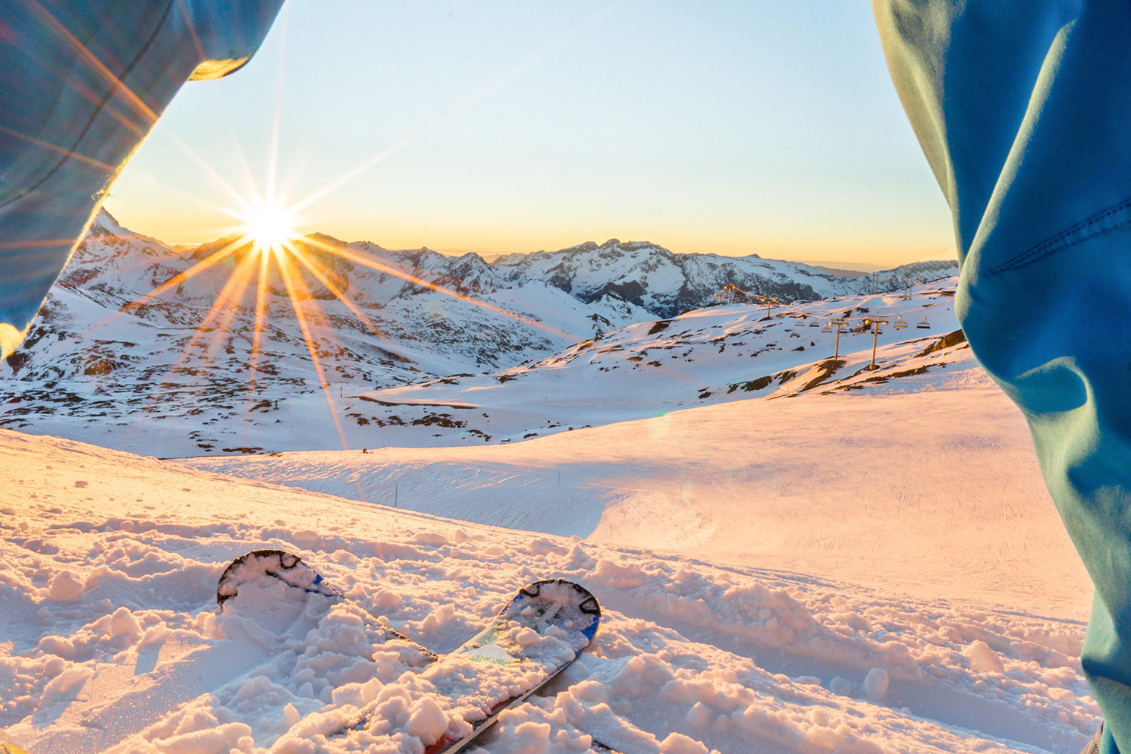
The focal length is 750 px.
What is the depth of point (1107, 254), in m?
0.29
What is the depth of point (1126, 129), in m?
0.29
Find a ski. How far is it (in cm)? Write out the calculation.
Pixel: (274, 569)
Edge pixels: (219, 575), (344, 596)
Span in pixels = sqrt((344 - 219)**2 + (596 - 575)**2) = 127 px
Actual span ~ 12.0 cm
Depth = focal length * actual span / span in pixels = 750 * 12.0 / 127 = 70.9 cm
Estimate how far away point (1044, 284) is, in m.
0.31
